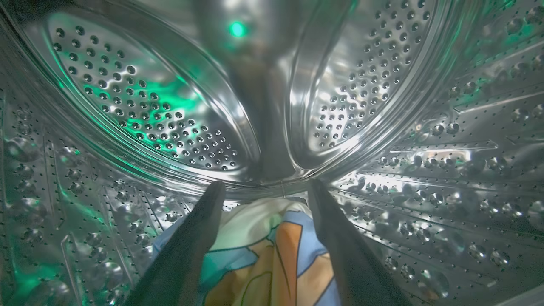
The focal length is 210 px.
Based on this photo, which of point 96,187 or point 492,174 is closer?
point 492,174

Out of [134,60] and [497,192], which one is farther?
[134,60]

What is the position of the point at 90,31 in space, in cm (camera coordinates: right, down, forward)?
(-19.0, -12.3, 21.0)

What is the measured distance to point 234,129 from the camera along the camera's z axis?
0.298 m

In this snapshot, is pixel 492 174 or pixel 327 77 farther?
pixel 327 77

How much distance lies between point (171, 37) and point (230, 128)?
0.423 feet

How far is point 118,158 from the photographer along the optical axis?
0.272m

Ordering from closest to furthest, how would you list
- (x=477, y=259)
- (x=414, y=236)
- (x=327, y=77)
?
(x=477, y=259) < (x=414, y=236) < (x=327, y=77)

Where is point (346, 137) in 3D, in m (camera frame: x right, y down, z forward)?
(0.114, -0.015, 0.313)

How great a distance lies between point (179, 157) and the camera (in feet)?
1.009

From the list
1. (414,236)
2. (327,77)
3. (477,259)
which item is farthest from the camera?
(327,77)

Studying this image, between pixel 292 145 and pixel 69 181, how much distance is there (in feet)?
0.879

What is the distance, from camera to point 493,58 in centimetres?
19.3

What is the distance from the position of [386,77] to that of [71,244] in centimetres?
38.8

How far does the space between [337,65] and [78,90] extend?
316mm

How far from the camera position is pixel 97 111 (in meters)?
0.253

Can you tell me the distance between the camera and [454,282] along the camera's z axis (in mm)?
170

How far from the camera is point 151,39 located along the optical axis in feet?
0.741

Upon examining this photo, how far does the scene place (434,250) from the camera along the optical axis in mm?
195

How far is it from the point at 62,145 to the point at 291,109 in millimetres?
272

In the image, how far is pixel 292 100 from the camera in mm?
280

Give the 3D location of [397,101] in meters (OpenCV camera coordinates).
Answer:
(0.173, -0.063, 0.281)

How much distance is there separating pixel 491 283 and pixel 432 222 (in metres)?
0.067
